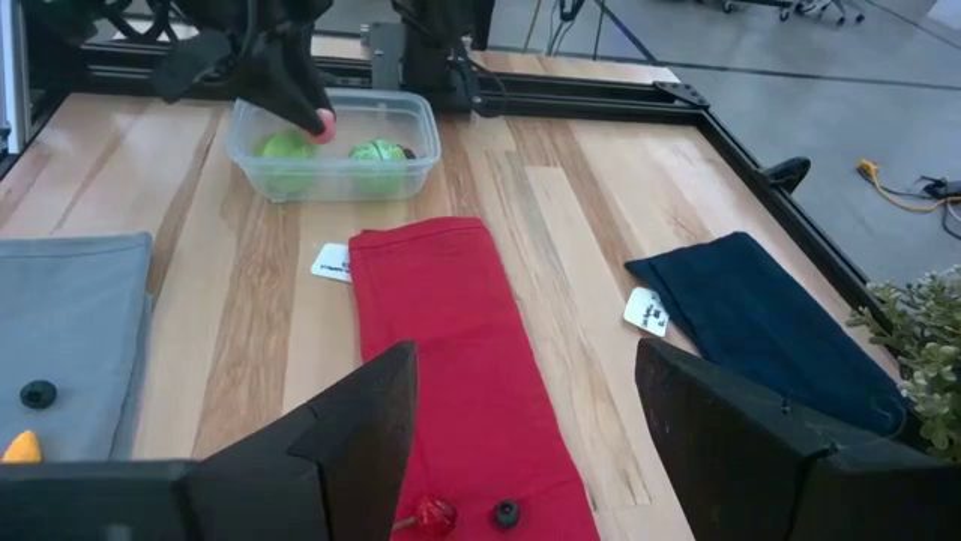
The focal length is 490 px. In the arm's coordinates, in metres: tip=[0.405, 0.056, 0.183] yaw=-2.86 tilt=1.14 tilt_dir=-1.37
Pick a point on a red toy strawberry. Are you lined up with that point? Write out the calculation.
Red toy strawberry: pixel (436, 513)
Where the gripper would land, going straight down: below the picture
Gap right in the picture ~ -0.003 m
Gap up in the picture ~ 0.023 m
Picture right, in the arm's axes = (cos(yaw), sin(yaw)) = (cos(-2.86), sin(-2.86)) = (-0.961, -0.278)
Picture up, in the arm's axes = (-sin(yaw), cos(yaw)) = (0.278, -0.961)
Move = gap right * picture right + gap up * picture up = -0.003 * (-0.961, -0.278) + 0.023 * (0.278, -0.961) = (0.009, -0.021) m
Target = tip + move = (0.405, 0.056) + (0.009, -0.021) = (0.414, 0.035) m
Length of the move = sqrt(0.009**2 + (-0.021)**2) = 0.023 m
Lined up (within 0.02 m)? 0.023 >= 0.02, so no
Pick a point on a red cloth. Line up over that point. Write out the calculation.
Red cloth: pixel (431, 287)
Where the gripper would land, going straight down: below the picture
Gap right in the picture ~ -0.016 m
Gap up in the picture ~ 0.188 m
Picture right, in the arm's axes = (cos(yaw), sin(yaw)) = (cos(-2.86), sin(-2.86)) = (-0.961, -0.278)
Picture up, in the arm's axes = (-sin(yaw), cos(yaw)) = (0.278, -0.961)
Move = gap right * picture right + gap up * picture up = -0.016 * (-0.961, -0.278) + 0.188 * (0.278, -0.961) = (0.068, -0.176) m
Target = tip + move = (0.405, 0.056) + (0.068, -0.176) = (0.473, -0.120) m
Length of the move = sqrt(0.068**2 + (-0.176)**2) = 0.189 m
Lined up already (within 0.02 m)? 0.189 >= 0.02, so no
